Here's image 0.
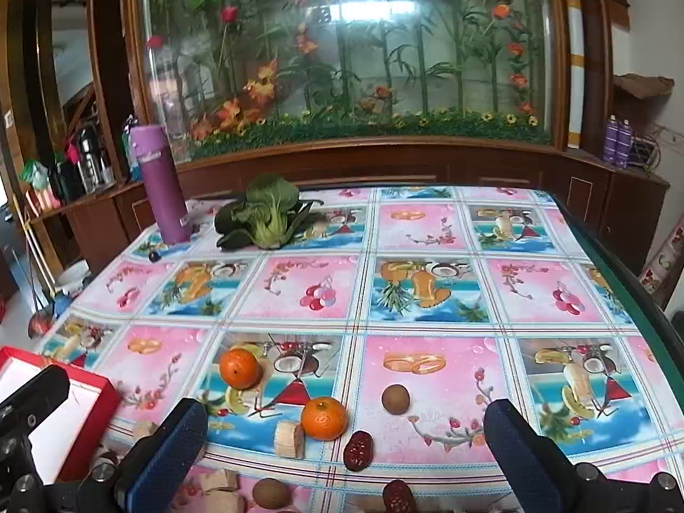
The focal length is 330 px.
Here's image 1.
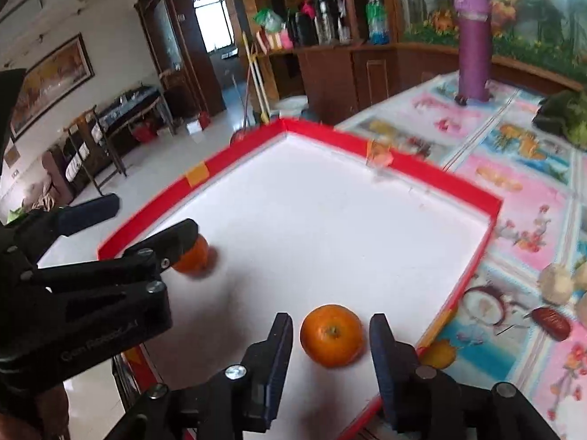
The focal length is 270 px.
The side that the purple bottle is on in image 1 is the right.
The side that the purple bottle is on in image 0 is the left.
